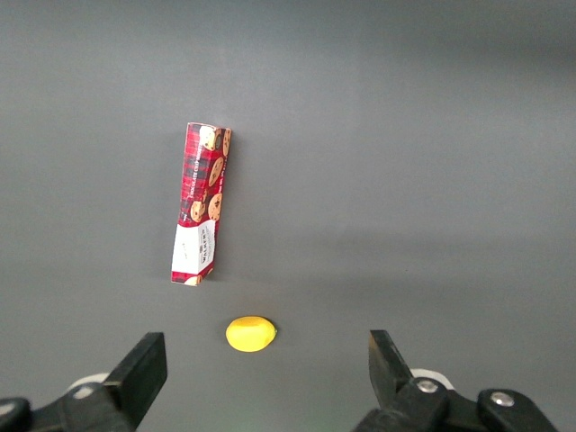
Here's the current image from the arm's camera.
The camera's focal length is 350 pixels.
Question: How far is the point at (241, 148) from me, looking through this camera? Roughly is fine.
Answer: 54 cm

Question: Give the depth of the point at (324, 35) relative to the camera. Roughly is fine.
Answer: 51 cm

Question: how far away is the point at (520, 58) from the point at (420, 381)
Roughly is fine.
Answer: 60 cm

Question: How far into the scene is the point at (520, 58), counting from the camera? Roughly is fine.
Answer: 52 cm

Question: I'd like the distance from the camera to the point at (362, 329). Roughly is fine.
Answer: 63 cm

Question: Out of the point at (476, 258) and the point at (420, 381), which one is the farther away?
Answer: The point at (476, 258)

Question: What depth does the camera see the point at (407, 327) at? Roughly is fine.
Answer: 62 cm

